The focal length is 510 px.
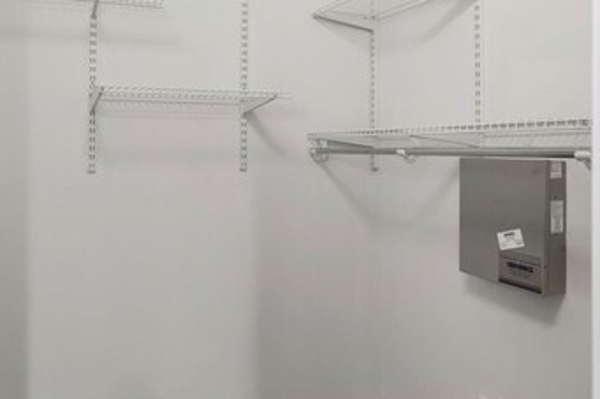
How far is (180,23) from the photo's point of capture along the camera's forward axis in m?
1.78

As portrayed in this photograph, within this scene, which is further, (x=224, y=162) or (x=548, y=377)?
(x=224, y=162)

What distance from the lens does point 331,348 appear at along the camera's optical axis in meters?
2.18

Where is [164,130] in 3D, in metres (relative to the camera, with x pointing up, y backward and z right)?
(0.25, -1.79, -0.50)

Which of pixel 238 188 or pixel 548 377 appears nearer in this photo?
pixel 548 377

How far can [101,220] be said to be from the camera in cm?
171

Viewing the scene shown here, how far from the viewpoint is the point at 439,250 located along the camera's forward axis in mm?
1936

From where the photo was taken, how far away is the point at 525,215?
1.53m

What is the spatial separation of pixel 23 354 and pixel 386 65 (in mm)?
1721

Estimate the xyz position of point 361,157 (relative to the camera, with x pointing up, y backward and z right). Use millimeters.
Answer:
(185, -2173, 240)

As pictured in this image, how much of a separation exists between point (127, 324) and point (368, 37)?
4.88 feet

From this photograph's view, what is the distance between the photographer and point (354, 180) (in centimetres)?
217

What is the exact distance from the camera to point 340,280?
7.16 feet

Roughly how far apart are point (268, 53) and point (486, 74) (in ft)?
2.54

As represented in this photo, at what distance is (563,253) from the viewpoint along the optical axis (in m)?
1.51

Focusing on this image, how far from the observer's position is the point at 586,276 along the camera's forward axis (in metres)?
1.47

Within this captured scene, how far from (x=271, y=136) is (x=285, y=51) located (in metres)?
0.34

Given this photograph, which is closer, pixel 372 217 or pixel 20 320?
pixel 20 320

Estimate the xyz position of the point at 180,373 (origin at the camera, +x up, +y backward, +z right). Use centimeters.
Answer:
(-63, -189, -45)

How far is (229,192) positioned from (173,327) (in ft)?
1.76

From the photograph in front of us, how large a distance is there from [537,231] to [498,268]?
7.1 inches
